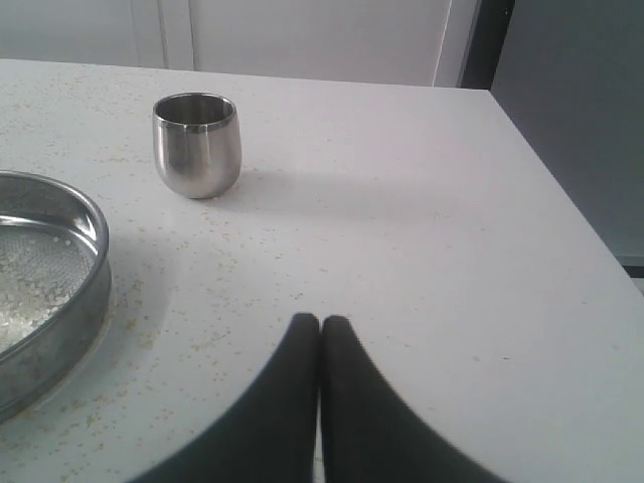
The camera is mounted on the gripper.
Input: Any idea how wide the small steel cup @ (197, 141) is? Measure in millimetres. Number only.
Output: 73
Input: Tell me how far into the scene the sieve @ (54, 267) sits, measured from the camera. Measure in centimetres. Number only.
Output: 36.4
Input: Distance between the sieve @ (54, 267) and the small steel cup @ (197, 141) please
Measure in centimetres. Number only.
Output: 14.3
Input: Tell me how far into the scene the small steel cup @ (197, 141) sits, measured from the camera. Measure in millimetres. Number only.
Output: 409
